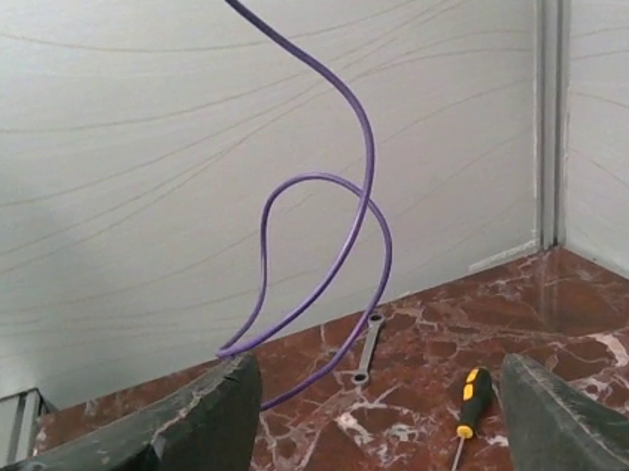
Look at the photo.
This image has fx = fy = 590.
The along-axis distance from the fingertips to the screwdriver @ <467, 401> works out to 187 mm.
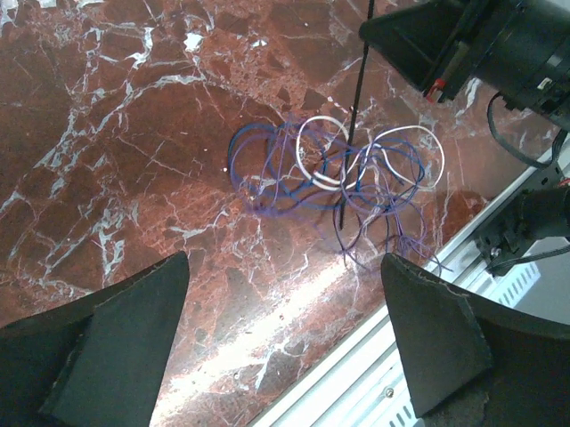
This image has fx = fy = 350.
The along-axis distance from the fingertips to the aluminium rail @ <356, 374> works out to 20 mm.
